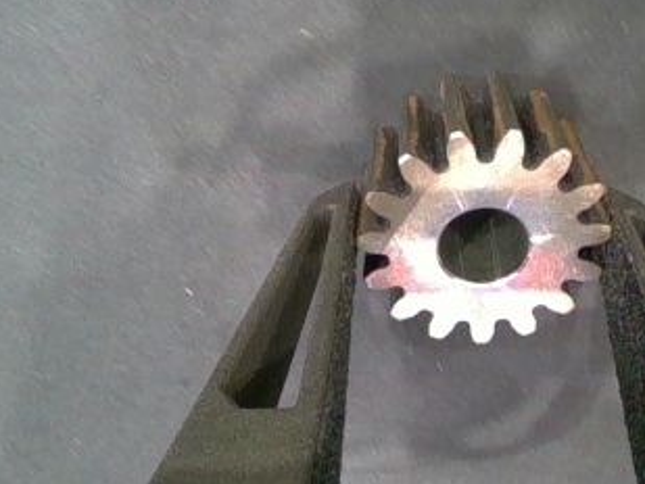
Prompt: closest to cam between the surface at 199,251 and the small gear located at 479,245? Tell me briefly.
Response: The small gear located at 479,245 is closer to the camera.

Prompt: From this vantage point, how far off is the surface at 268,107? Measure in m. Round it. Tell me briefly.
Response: Its depth is about 0.12 metres.

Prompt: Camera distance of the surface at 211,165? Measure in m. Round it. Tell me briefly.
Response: Close to 0.13 metres.

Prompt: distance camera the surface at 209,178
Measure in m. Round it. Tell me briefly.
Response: It's roughly 0.13 metres from the lens.

